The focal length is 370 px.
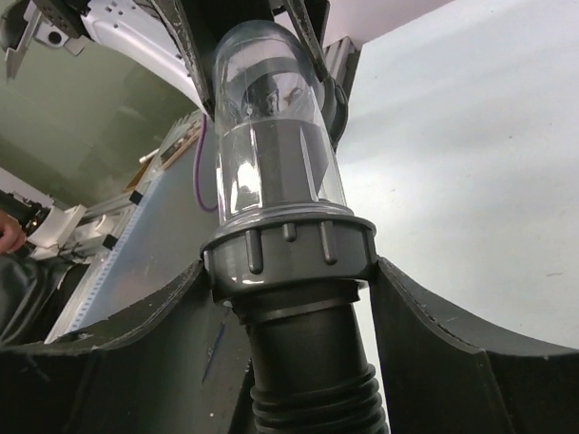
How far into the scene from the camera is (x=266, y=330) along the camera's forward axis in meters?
0.115

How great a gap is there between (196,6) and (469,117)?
0.331 meters

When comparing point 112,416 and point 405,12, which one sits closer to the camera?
point 112,416

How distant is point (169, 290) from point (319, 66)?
0.410 feet

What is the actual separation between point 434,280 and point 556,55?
278 millimetres

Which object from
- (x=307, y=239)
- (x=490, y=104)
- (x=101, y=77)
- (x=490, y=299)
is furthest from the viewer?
(x=101, y=77)

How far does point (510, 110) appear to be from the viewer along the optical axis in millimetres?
380

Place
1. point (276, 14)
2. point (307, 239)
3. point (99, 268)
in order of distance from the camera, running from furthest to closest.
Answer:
point (99, 268)
point (276, 14)
point (307, 239)

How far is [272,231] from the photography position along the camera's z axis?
115 mm

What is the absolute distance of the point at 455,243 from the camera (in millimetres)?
335

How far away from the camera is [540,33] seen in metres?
0.413

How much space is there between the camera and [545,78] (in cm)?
37.5

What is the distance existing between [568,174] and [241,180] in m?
0.308

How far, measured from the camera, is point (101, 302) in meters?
0.684

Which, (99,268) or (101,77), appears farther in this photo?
(101,77)

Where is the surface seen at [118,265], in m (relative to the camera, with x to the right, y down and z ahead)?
(-0.336, 0.095, 0.728)

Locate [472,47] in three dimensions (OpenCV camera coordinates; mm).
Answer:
(237, -219, 471)

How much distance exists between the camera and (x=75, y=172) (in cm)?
176.3

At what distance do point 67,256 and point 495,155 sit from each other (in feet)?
3.183

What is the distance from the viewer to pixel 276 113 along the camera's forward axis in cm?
14.4

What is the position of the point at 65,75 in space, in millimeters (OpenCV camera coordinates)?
(-858, -541, 1416)

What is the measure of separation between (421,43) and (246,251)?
0.558 meters

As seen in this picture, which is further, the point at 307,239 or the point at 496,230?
the point at 496,230
